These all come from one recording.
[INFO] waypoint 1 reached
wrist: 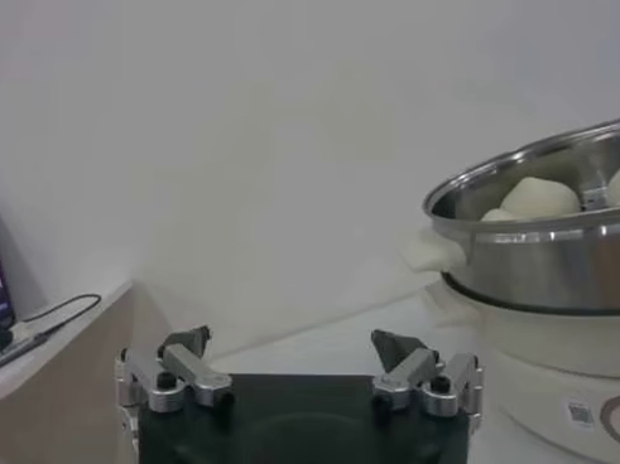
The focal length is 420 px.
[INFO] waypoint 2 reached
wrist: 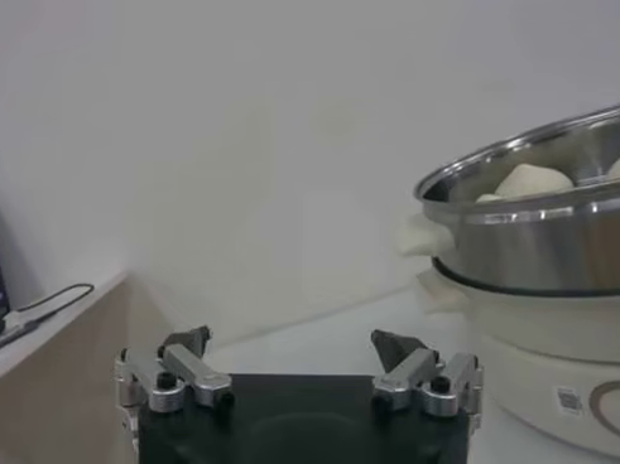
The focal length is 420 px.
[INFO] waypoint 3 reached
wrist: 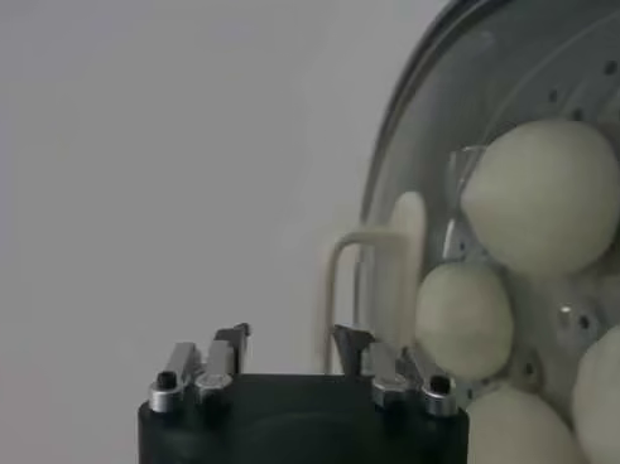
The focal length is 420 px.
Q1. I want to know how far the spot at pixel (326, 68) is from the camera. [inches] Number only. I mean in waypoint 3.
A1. 19.5

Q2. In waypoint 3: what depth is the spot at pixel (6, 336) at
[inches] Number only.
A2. 19.6

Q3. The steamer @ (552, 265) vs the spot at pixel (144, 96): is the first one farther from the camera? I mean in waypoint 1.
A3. nope

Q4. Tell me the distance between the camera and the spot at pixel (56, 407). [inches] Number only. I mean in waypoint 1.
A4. 32.1

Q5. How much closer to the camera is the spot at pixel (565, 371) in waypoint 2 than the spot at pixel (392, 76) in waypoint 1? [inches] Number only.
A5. 13.5

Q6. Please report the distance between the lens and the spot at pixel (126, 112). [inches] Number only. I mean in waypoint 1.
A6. 27.5

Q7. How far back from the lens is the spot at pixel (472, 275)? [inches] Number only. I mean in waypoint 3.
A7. 11.4

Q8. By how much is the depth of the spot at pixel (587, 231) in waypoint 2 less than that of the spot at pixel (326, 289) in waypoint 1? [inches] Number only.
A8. 18.5

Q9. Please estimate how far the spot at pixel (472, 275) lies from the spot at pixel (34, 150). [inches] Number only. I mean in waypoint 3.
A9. 20.0

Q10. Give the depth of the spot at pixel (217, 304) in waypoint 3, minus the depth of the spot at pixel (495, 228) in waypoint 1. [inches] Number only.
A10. 7.3

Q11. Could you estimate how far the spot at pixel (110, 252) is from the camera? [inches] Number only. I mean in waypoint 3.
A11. 19.6

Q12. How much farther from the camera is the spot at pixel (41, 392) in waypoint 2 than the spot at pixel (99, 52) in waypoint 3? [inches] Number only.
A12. 13.6

